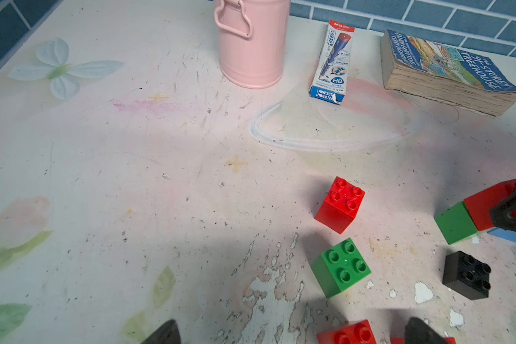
**left/right distance from the fingertips to the small green brick near (338, 267)**
Right 0.038 metres

**Checking alignment with the green square near (454, 222): does the arm go left or right?**
Right

**In the photo, does the pink pen cup appear to the left of the hand? Answer yes or no.**
Yes

**tell me up or down in the wrist image to point at the pink pen cup**
Up

